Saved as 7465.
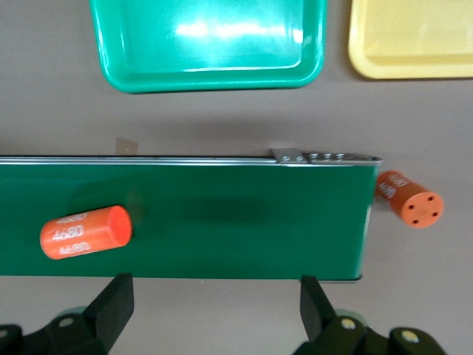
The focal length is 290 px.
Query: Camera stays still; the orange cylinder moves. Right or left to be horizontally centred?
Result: right
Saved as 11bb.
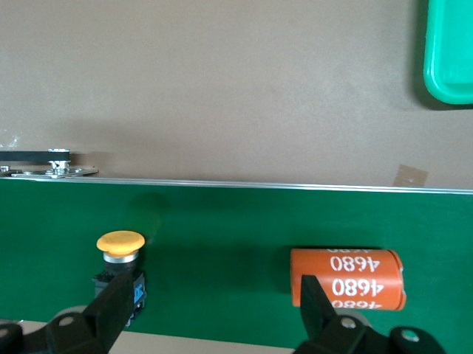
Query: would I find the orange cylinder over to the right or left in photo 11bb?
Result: right
